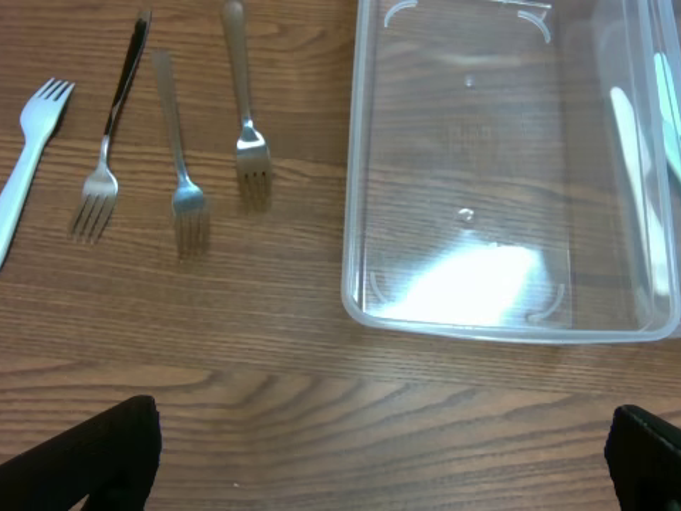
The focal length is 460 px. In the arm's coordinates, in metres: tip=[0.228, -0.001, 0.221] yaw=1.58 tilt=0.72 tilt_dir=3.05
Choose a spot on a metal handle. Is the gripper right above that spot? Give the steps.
Metal handle: pixel (234, 37)
Where the gripper would land: (353, 390)
Error right in the picture ≈ -0.105 m
Error up in the picture ≈ 0.277 m
Picture right, in the arm's axes = (cos(yaw), sin(yaw)) = (cos(1.58), sin(1.58)) = (-0.009, 1.000)
Picture up, in the arm's axes = (-sin(yaw), cos(yaw)) = (-1.000, -0.009)
Move = error right × picture right + error up × picture up = -0.105 × (-0.009, 1.000) + 0.277 × (-1.000, -0.009) = (-0.276, -0.107) m
New position = tip + move = (0.228, -0.001) + (-0.276, -0.107) = (-0.048, -0.108) m
Length of the move = √((-0.276)² + (-0.107)²) = 0.296 m
Lined up (within 0.02 m)? 0.296 ≥ 0.02, so no
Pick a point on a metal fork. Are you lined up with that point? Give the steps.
Metal fork: pixel (190, 205)
Where the gripper would land: (353, 390)
Error right in the picture ≈ -0.123 m
Error up in the picture ≈ 0.129 m
Picture right, in the arm's axes = (cos(yaw), sin(yaw)) = (cos(1.58), sin(1.58)) = (-0.009, 1.000)
Picture up, in the arm's axes = (-sin(yaw), cos(yaw)) = (-1.000, -0.009)
Move = error right × picture right + error up × picture up = -0.123 × (-0.009, 1.000) + 0.129 × (-1.000, -0.009) = (-0.128, -0.124) m
New position = tip + move = (0.228, -0.001) + (-0.128, -0.124) = (0.100, -0.125) m
Length of the move = √((-0.128)² + (-0.124)²) = 0.178 m
Lined up (within 0.02 m)? 0.178 ≥ 0.02, so no
